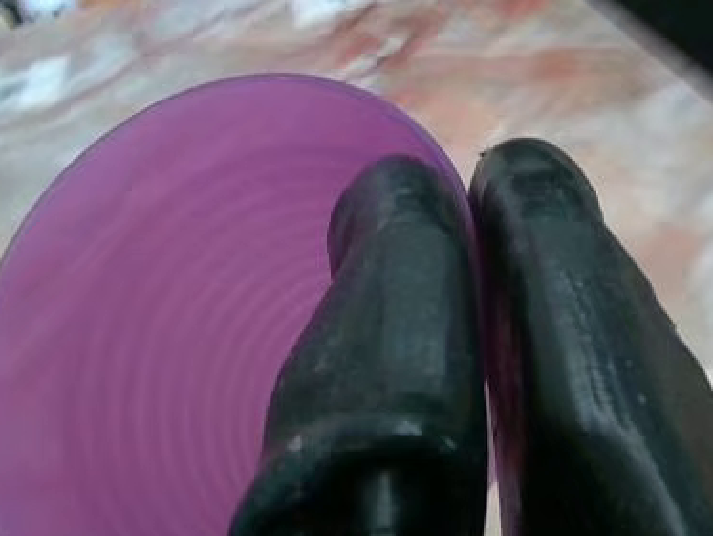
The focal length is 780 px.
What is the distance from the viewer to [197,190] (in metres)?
0.132

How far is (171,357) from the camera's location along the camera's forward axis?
13.1 centimetres

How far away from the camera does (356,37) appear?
1.787 ft

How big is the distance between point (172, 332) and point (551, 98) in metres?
0.309

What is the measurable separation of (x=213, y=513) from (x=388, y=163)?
65 millimetres

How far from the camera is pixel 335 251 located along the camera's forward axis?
0.089 meters

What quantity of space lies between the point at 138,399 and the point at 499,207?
0.070 meters

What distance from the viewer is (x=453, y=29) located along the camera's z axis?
50.5 cm

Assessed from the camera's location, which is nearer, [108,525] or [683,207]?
[108,525]

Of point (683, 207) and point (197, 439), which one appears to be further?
point (683, 207)

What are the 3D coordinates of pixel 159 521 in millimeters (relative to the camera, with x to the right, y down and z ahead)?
(-29, 38, 121)

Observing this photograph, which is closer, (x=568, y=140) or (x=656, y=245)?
(x=656, y=245)

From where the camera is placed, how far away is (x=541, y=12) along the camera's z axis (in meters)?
0.487

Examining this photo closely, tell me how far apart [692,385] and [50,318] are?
0.094 m

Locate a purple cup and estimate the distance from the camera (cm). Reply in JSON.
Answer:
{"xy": [151, 370], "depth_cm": 12.9}

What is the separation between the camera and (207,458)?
0.428 feet

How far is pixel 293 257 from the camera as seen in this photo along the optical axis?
13.9cm

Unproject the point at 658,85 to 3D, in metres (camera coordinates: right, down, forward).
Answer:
(0.152, -0.093, 0.374)
